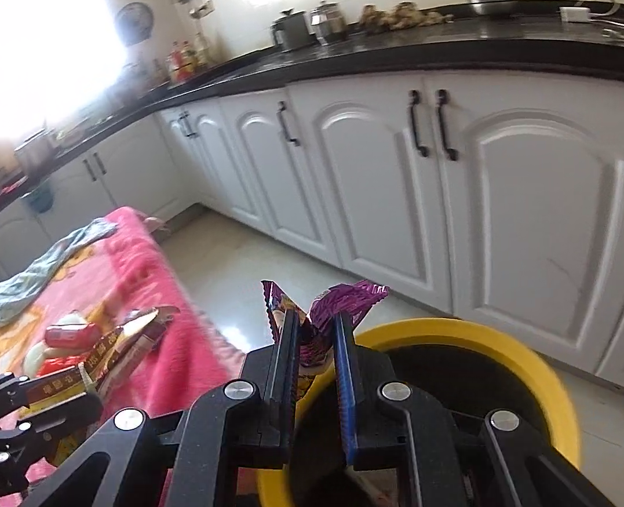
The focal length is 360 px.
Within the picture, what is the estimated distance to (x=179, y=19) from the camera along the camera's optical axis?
1.975 metres

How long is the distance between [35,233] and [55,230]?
0.124m

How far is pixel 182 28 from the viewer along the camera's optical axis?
6.580 ft

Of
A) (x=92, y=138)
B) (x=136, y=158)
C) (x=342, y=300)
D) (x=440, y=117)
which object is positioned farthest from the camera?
(x=136, y=158)

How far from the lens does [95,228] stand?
0.777 m

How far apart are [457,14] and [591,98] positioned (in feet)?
2.208

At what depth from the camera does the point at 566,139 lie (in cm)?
38.7

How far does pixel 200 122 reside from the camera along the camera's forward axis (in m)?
1.314

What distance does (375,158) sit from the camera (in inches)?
28.59

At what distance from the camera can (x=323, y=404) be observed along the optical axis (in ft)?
1.073

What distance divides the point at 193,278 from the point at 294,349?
154.1 centimetres

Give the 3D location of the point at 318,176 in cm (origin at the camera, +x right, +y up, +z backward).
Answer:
(1.8, 20.4, -92.8)

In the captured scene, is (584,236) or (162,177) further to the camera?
(162,177)

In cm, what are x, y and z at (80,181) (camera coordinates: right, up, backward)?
(-119.7, 35.6, -152.3)

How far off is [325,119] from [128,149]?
136.7 centimetres

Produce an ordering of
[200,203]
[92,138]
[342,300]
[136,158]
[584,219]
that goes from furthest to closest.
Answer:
[200,203] → [136,158] → [92,138] → [584,219] → [342,300]

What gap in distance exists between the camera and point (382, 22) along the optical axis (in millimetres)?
884

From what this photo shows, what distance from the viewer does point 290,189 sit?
108.6cm

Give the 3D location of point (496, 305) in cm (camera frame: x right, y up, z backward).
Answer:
(40.3, -11.9, -70.1)

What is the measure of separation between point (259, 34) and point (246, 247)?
108.5cm

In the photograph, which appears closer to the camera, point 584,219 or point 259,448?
point 259,448

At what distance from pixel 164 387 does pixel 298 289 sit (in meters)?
0.972

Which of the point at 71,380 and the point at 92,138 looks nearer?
the point at 71,380
